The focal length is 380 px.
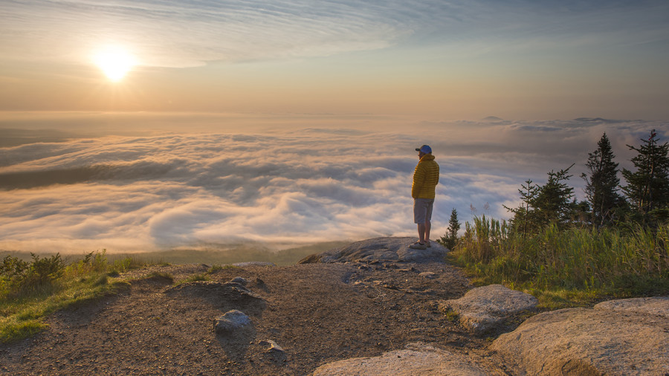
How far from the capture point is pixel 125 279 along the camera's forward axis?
6887 mm

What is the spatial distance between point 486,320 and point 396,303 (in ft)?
4.84

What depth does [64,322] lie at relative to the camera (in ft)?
17.3

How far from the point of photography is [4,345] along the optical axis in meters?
4.66

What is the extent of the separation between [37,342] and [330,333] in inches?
143

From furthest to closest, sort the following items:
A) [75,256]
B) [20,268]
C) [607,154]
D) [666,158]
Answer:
[607,154] > [666,158] > [75,256] > [20,268]

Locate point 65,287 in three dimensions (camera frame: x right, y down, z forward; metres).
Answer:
(-4.89, 1.80, 6.98)

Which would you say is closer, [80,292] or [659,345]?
[659,345]

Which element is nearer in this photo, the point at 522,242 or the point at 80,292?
the point at 80,292

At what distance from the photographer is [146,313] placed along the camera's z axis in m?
5.66

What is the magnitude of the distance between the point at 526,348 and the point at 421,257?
17.0 feet

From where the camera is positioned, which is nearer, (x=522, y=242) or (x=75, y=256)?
(x=522, y=242)

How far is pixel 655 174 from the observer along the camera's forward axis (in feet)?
51.1

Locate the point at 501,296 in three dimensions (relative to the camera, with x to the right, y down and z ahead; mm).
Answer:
(2573, 1668, 5930)

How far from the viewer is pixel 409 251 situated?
9789 millimetres

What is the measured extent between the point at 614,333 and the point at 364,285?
4.03 m

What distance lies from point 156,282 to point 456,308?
5.33 meters

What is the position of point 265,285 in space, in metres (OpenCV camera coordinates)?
(-1.27, 1.81, 7.11)

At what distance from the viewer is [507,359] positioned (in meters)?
4.29

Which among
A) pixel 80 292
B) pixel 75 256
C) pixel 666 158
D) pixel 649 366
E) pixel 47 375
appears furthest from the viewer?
pixel 666 158

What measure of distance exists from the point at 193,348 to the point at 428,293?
397 cm

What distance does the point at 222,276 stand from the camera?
7.72 meters

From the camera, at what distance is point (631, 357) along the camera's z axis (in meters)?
3.52
